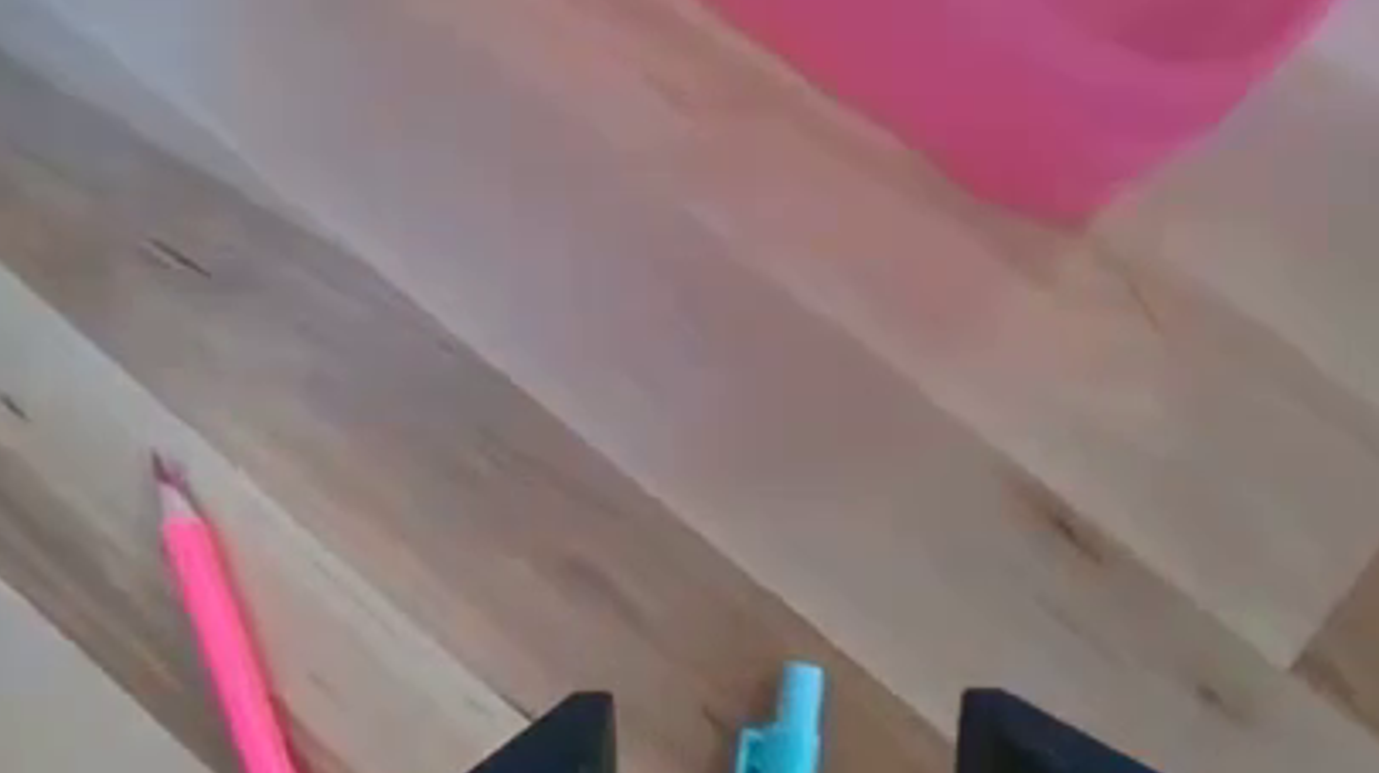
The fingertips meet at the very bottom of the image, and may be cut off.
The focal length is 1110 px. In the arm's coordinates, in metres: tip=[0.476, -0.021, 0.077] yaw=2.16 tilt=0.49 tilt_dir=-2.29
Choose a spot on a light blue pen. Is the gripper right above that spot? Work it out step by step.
Light blue pen: at (778, 754)
Where the gripper would land: (822, 707)
Error right in the image ~ -0.007 m
Error up in the image ~ -0.007 m
Image right, in the arm's axes = (cos(yaw), sin(yaw)) = (cos(2.16), sin(2.16)) = (-0.556, 0.831)
Image up, in the arm's axes = (-sin(yaw), cos(yaw)) = (-0.831, -0.556)
Move = error right * image right + error up * image up = -0.007 * (-0.556, 0.831) + (-0.007) * (-0.831, -0.556) = (0.010, -0.002) m
New position = tip + move = (0.476, -0.021) + (0.010, -0.002) = (0.486, -0.023) m
Distance to move = sqrt(0.010**2 + (-0.002)**2) = 0.010 m
Lined up (within 0.02 m)? 0.010 < 0.02, so yes
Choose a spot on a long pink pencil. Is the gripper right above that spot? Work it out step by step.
Long pink pencil: at (192, 546)
Where the gripper would land: (822, 707)
Error right in the image ~ -0.111 m
Error up in the image ~ 0.028 m
Image right, in the arm's axes = (cos(yaw), sin(yaw)) = (cos(2.16), sin(2.16)) = (-0.556, 0.831)
Image up, in the arm's axes = (-sin(yaw), cos(yaw)) = (-0.831, -0.556)
Move = error right * image right + error up * image up = -0.111 * (-0.556, 0.831) + 0.028 * (-0.831, -0.556) = (0.038, -0.108) m
New position = tip + move = (0.476, -0.021) + (0.038, -0.108) = (0.514, -0.129) m
Distance to move = sqrt(0.038**2 + (-0.108)**2) = 0.114 m
Lined up (within 0.02 m)? 0.114 >= 0.02, so no
